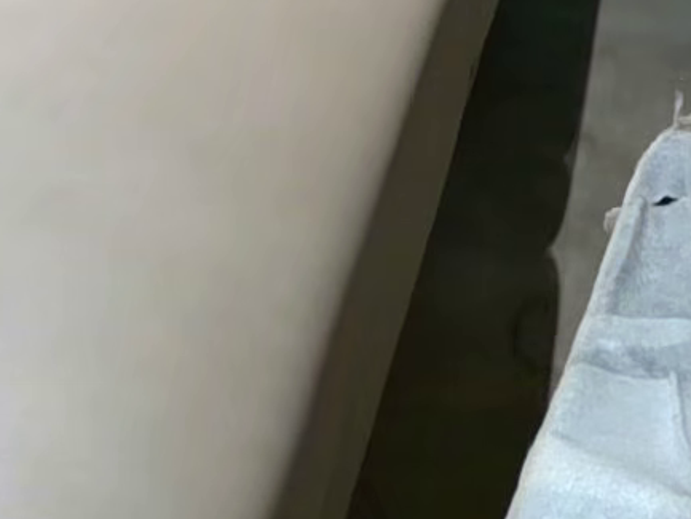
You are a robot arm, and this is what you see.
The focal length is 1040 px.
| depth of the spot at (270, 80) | 573 mm |
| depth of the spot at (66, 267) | 474 mm |
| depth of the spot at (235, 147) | 533 mm |
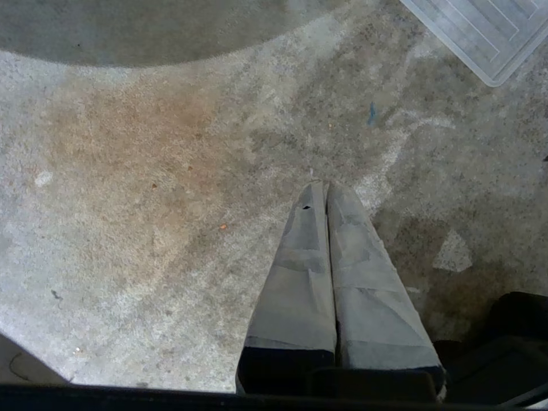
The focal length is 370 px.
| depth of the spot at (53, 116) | 506 mm |
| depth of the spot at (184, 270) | 541 mm |
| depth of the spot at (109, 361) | 577 mm |
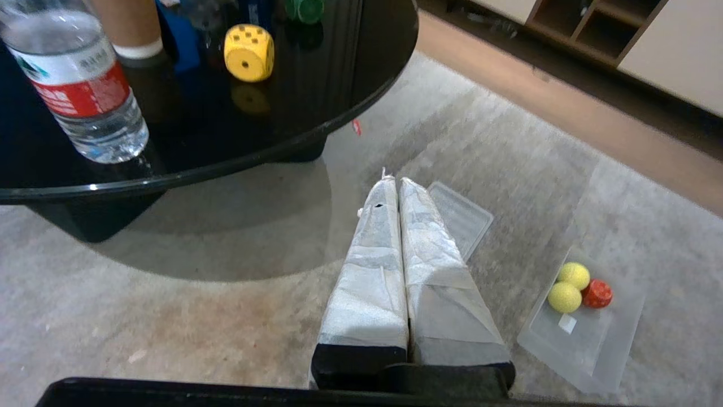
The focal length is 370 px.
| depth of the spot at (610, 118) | 1327 mm |
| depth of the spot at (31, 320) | 669 mm |
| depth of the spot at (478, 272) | 864 mm |
